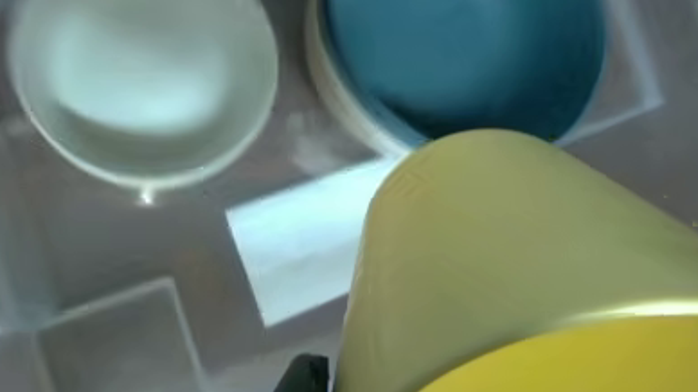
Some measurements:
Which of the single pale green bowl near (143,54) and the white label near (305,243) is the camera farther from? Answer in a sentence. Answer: Out of the single pale green bowl near (143,54) and the white label near (305,243), the one further from the camera is the white label.
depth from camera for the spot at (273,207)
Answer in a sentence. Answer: Measured from the camera, the spot at (273,207) is 351 mm away.
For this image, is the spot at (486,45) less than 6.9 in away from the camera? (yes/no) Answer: No
